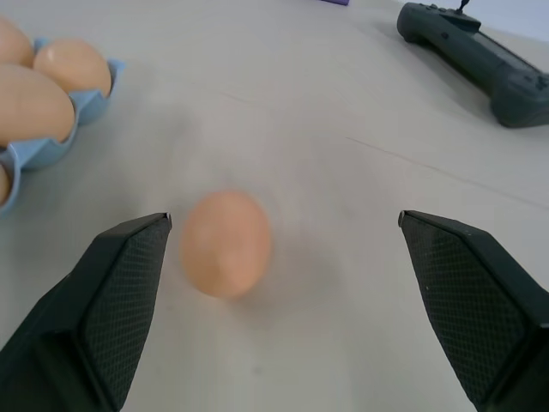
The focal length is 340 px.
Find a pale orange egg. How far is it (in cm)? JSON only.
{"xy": [226, 239], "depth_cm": 14.4}
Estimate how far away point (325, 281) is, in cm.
16.2
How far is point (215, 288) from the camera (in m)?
0.140
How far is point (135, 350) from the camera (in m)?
0.075
